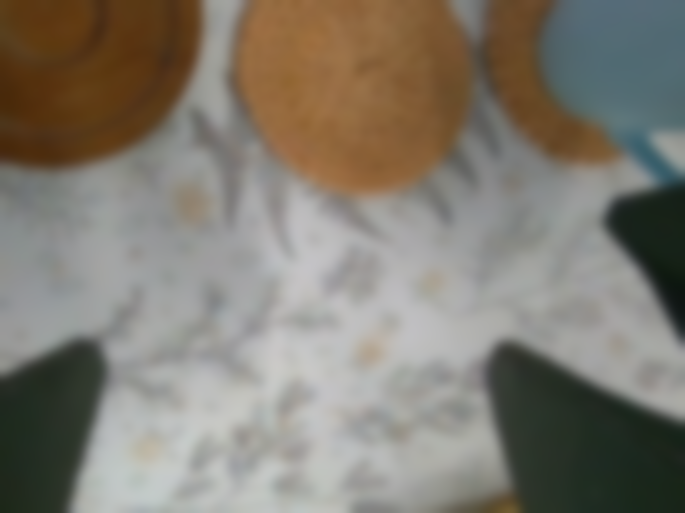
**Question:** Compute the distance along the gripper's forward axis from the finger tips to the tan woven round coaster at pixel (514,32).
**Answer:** about 17.3 centimeters

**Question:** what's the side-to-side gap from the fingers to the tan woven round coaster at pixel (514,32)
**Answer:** right: 9.2 centimeters

